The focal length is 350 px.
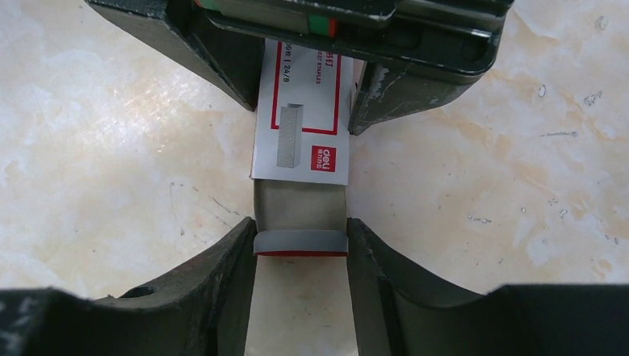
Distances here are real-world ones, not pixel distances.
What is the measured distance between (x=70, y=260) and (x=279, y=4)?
146 mm

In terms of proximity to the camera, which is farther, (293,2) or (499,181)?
(499,181)

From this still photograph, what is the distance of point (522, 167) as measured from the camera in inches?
6.35

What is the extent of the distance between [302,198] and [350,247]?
0.030m

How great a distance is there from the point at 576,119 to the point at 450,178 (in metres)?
0.069

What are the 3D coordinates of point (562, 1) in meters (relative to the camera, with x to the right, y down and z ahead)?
(0.121, -0.087, 0.169)

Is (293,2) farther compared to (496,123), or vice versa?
(496,123)

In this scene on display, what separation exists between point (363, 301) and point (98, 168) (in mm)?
126

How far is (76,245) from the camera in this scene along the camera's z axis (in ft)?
0.485

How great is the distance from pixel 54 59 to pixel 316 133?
0.401ft

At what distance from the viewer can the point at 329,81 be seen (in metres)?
0.144

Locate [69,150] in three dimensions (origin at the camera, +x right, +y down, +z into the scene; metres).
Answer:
(-0.107, -0.012, 0.150)

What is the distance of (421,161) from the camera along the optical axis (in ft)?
0.521

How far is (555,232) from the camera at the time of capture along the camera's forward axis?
0.160 m

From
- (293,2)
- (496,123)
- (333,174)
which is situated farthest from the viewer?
(496,123)

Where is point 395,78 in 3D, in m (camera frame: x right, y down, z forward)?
(0.018, -0.022, 0.077)

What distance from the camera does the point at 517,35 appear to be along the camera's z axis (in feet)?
0.545

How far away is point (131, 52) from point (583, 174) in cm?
21.6

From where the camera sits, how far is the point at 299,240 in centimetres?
13.5

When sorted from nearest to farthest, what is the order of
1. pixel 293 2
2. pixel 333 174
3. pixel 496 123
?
pixel 293 2 → pixel 333 174 → pixel 496 123

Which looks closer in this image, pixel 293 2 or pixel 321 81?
pixel 293 2

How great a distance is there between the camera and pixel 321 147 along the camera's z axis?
141mm

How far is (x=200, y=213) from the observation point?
0.498 ft
